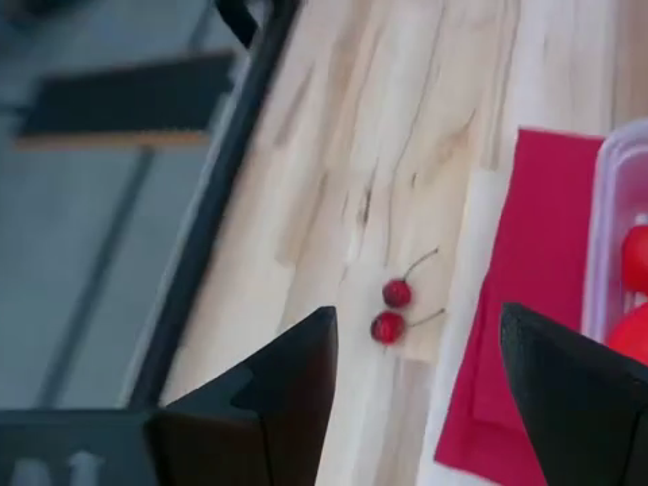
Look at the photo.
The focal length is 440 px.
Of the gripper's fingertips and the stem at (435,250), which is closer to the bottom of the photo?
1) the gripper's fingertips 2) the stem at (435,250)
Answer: 1)
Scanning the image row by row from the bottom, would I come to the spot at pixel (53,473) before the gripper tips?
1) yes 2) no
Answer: 1)
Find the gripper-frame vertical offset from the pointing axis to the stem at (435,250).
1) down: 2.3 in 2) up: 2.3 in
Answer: 1)
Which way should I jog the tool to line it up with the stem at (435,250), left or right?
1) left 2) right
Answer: 2)
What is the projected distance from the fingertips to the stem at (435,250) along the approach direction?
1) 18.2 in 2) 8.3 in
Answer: 2)
